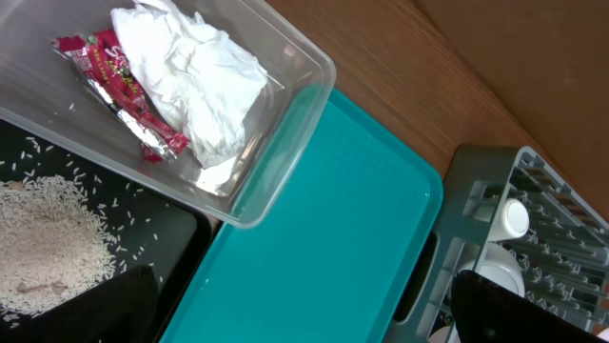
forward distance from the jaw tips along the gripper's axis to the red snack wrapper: 0.219 meters
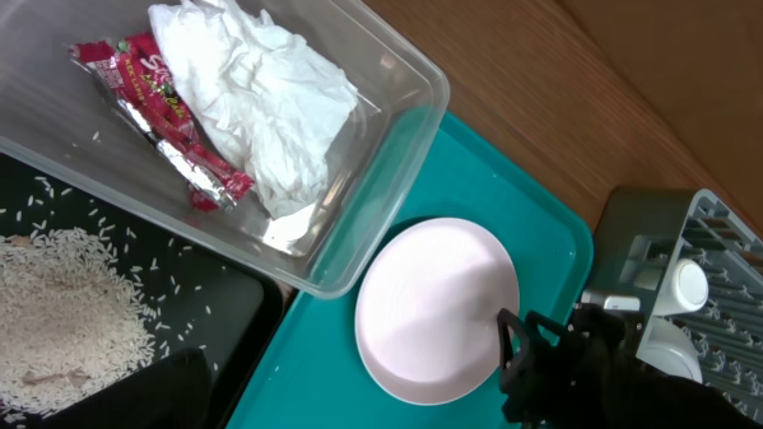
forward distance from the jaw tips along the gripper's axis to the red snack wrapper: 0.220 meters
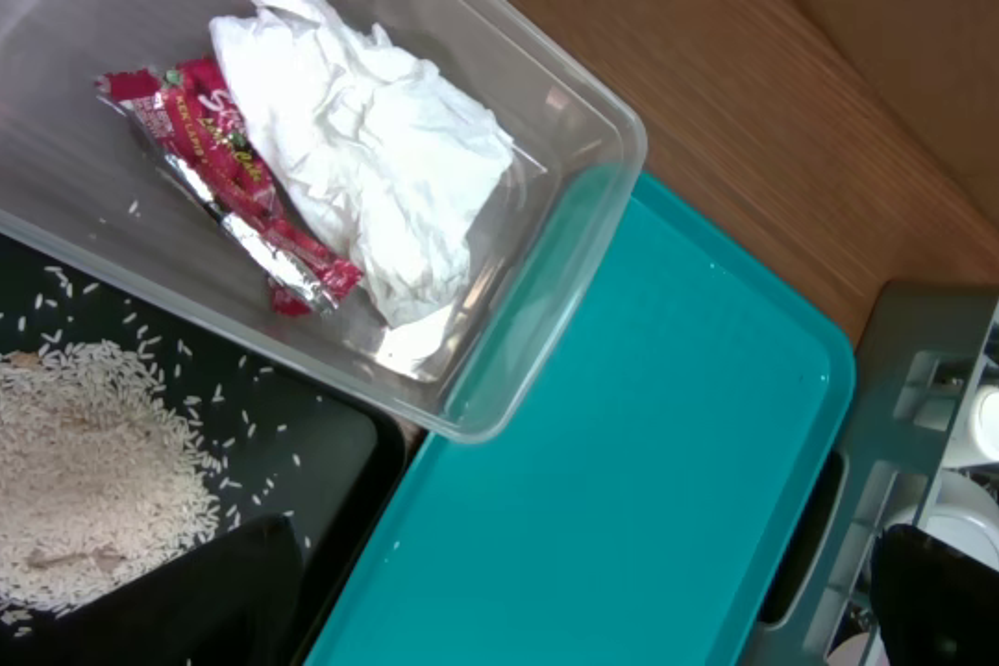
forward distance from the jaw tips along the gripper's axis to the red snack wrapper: 0.221 meters
